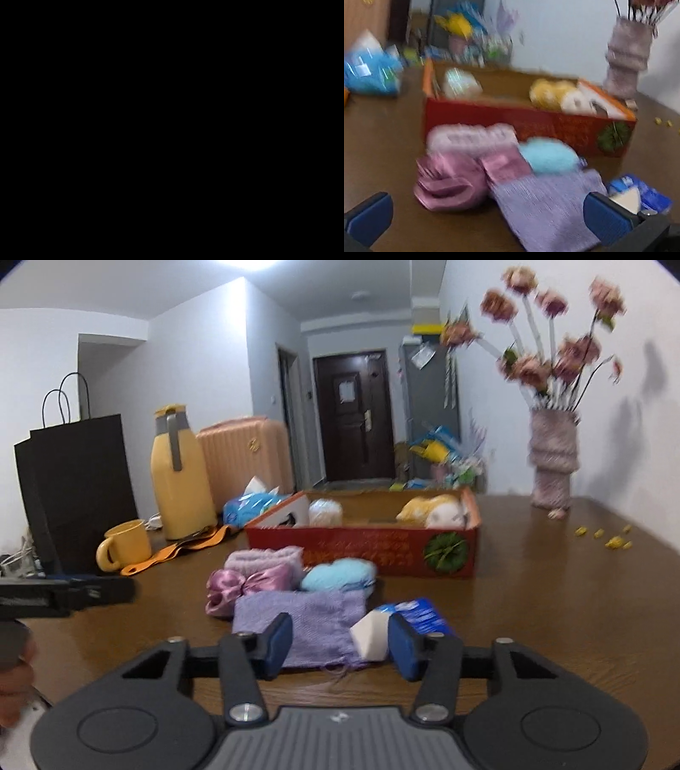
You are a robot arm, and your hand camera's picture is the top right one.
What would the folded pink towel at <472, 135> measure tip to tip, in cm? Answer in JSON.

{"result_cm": 10.3}

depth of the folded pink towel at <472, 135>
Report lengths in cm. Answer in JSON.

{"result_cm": 33.9}

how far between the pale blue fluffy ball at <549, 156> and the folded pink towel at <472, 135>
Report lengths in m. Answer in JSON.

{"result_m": 0.099}

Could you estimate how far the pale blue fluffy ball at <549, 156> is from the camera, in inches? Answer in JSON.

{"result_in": 14.3}

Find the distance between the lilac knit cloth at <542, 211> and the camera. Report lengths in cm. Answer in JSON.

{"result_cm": 26.3}

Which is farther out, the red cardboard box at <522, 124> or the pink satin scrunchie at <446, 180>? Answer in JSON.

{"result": "red cardboard box"}

